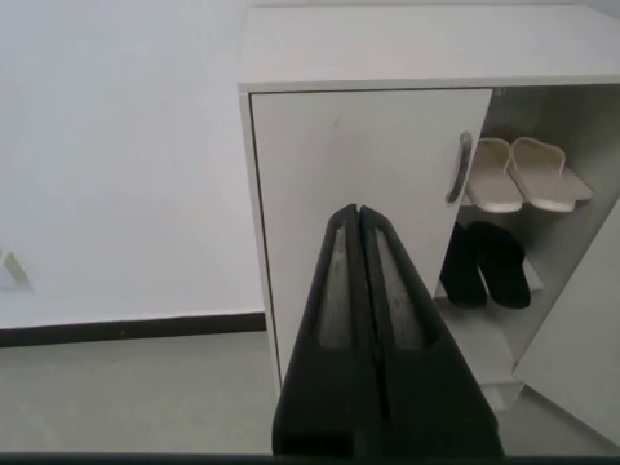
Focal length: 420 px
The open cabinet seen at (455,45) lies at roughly 17.5 inches from the camera.
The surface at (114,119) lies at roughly 26.1 inches from the camera.
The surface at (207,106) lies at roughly 25.8 inches from the camera.
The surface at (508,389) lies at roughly 33.2 inches from the camera.
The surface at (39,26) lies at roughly 22.8 inches from the camera.
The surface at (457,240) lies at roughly 30.0 inches from the camera.
